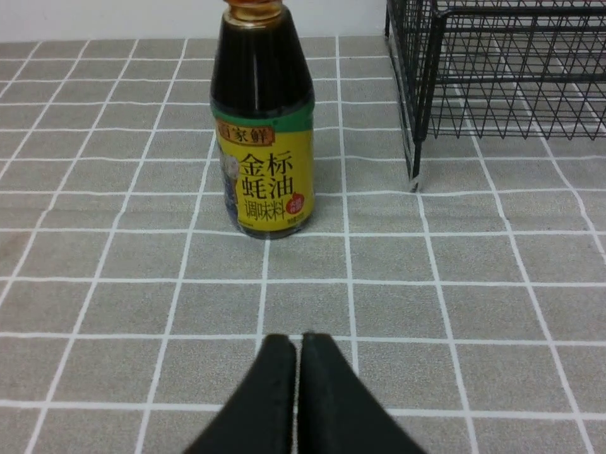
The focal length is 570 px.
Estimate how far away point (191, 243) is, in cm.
35.2
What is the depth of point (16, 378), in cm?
28.1
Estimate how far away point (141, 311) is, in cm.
31.1
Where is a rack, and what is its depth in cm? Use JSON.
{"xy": [487, 52], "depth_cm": 52.7}
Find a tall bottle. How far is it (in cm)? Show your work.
Location: (262, 87)
Edges: (215, 119), (312, 119)
Apparent size = 312 − 215 = 97 px
True size ≈ 5.2 cm
Distance from the camera = focal length × true size / apparent size = 570 × 5.2 / 97 = 30.6 cm
